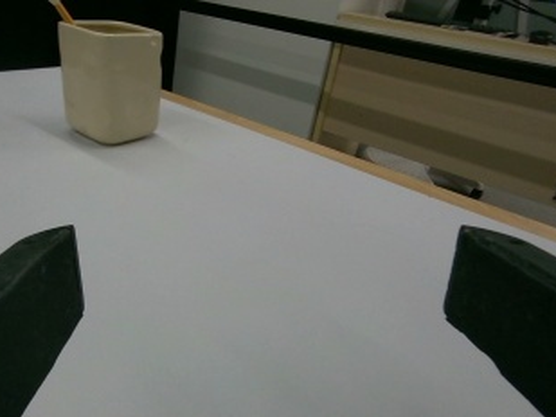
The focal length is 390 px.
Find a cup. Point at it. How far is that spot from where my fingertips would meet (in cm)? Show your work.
Where the fingertips would meet: at (258, 238), depth: about 11.2 cm
Cup: at (110, 49), depth: about 34.7 cm
Forward = object depth - fingertip depth = 34.7 - 11.2 = 23.5 cm
Right of the fingertips: about -11.3 cm
Down from the fingertips: about -15.5 cm
Total distance = sqrt(forward^2 + right^2 + down^2) = sqrt(23.5^2 + (-11.3)^2 + (-15.5)^2) = 30.3 cm
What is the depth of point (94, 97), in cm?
37.0
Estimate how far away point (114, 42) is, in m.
0.345
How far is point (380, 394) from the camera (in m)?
0.185
